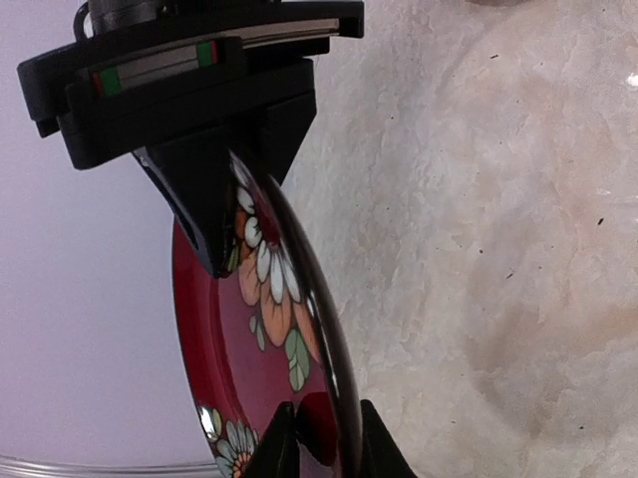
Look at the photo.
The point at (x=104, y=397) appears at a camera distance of 512 mm.
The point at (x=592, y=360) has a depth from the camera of 161 mm.
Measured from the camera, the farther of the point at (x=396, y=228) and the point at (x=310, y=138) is the point at (x=310, y=138).
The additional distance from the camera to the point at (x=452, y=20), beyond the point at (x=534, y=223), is 76 mm.
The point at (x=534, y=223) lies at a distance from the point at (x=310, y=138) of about 382 mm.
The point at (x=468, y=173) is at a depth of 270 mm.
